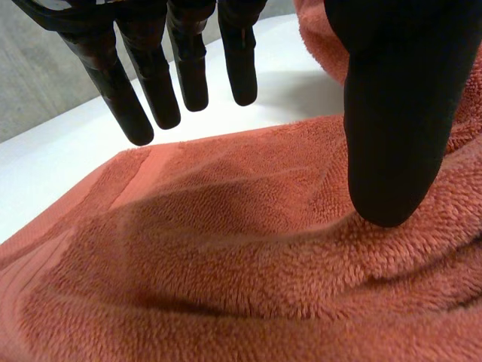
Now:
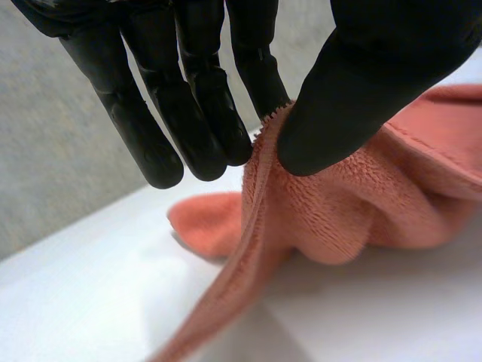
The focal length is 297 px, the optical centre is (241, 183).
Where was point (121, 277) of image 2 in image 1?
out of view
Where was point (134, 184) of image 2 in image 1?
out of view
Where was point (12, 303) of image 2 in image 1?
out of view
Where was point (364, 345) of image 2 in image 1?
out of view
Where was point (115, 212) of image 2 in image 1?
out of view
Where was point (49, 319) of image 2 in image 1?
out of view
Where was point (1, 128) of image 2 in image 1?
out of view
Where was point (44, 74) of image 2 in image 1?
out of view
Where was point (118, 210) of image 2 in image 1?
out of view
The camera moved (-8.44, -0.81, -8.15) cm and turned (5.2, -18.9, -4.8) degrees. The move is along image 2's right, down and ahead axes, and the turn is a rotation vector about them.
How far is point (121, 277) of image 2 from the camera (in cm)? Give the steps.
Same point in image 1: out of view, so can't triangulate
Depth ≈ 39.1 cm
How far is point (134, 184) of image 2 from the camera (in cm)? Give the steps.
Same point in image 1: out of view, so can't triangulate
Depth ≈ 68.4 cm
